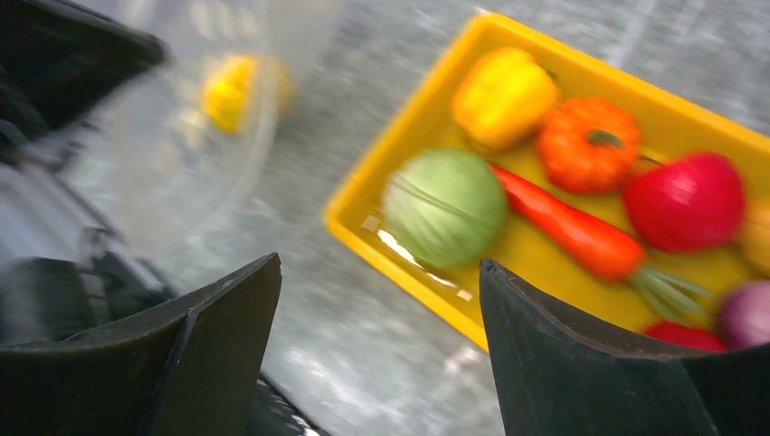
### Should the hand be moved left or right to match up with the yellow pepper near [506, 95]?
Right.

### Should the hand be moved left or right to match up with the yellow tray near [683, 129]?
Right.

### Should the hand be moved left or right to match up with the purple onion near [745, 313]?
Right.

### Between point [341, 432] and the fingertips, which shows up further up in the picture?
The fingertips.

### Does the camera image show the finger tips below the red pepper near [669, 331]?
No.

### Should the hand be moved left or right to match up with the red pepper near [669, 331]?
Right.

